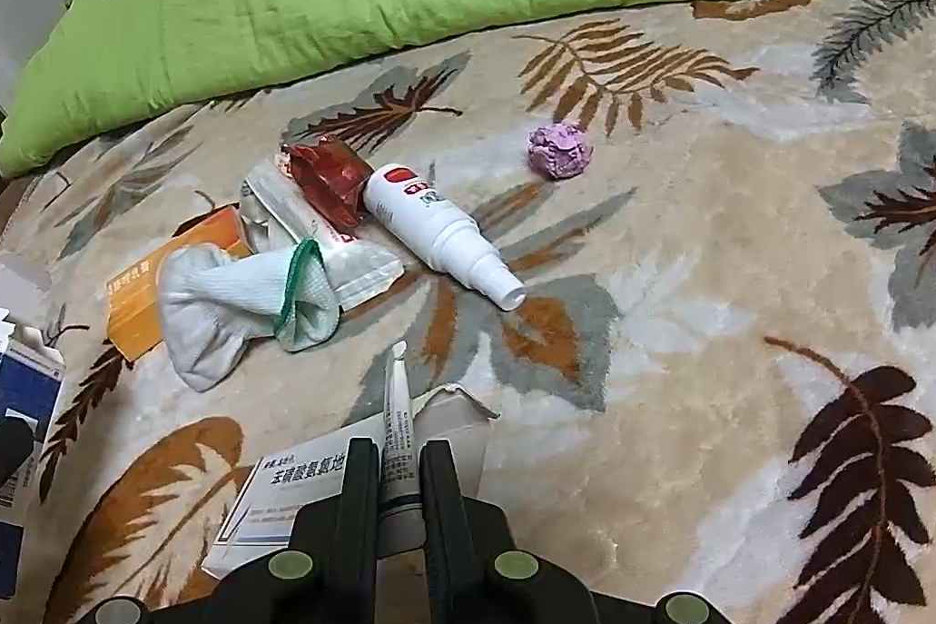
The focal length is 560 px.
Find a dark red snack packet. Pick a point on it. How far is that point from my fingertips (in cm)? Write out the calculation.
Where the fingertips would meet: pixel (395, 463), depth ≈ 12.9 cm
Dark red snack packet: pixel (332, 176), depth ≈ 25.9 cm
Forward = object depth - fingertip depth = 25.9 - 12.9 = 13.0 cm
Right of the fingertips ≈ -2.9 cm
Down from the fingertips ≈ -10.0 cm
Straight-line distance = √(forward² + right² + down²) = √(13.0² + (-2.9)² + (-10.0)²) = 16.7 cm
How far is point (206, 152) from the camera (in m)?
0.442
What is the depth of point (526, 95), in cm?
32.2
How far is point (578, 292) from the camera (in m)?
0.221
